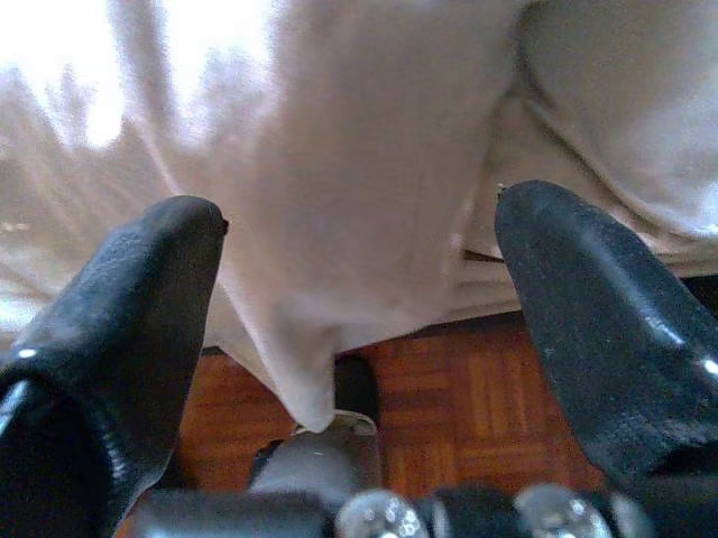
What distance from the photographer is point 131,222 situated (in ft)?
0.255

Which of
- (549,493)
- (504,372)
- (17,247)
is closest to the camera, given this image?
(549,493)

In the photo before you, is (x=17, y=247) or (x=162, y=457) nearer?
(x=162, y=457)

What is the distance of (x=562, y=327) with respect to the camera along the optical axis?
0.247 ft

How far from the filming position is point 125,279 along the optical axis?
0.062 m

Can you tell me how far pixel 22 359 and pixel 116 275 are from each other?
0.015 meters

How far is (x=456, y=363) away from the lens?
2.291 feet

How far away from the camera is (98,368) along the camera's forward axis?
5.4cm

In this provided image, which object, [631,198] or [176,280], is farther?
[631,198]

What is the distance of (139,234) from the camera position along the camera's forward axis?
0.072 meters

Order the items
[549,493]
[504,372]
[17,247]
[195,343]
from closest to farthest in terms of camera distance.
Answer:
[549,493]
[195,343]
[17,247]
[504,372]

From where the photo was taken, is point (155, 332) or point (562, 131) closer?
point (155, 332)

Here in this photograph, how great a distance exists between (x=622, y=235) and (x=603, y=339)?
0.054ft

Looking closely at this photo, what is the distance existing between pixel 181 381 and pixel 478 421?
2.247 feet

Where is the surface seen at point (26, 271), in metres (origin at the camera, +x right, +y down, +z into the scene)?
(-0.151, 0.004, 0.205)

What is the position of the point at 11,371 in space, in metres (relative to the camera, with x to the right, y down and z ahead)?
(-0.040, 0.012, 0.051)

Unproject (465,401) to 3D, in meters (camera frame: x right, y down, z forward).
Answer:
(0.161, 0.211, 0.691)

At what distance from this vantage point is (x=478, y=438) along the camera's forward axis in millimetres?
683

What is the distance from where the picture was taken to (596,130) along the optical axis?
21.1cm

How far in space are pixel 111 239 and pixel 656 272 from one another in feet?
0.267

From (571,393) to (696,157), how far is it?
7.85 inches

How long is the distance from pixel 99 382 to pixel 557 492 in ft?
0.181

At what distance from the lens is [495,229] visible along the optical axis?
10.6cm
